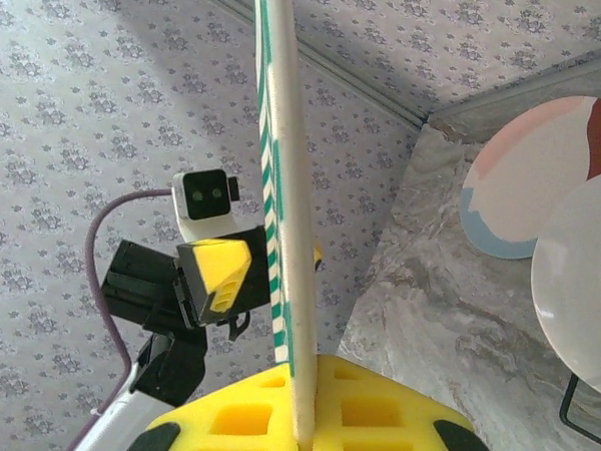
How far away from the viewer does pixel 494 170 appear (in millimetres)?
645

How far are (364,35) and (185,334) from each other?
63.4 cm

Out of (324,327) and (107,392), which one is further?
(324,327)

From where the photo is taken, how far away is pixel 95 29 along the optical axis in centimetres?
70.6

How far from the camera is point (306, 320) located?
57 mm

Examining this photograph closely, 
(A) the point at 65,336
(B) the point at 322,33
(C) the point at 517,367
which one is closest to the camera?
(C) the point at 517,367

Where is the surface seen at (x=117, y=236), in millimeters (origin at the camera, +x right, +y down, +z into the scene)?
(-343, 20, 731)

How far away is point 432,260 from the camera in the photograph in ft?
2.270

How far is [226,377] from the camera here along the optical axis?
2.674 feet

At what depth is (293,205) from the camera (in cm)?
5.6

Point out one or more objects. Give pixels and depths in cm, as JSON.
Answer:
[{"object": "white plate", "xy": [579, 289], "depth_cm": 30.4}]

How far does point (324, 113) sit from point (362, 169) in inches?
6.11

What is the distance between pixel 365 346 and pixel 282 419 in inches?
29.00

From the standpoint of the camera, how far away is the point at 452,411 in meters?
0.065

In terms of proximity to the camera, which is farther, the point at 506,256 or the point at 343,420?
the point at 506,256

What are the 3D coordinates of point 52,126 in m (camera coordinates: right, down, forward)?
(-0.438, -0.174, 0.686)

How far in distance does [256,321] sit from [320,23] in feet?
2.021

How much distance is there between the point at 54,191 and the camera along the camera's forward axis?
2.266 ft
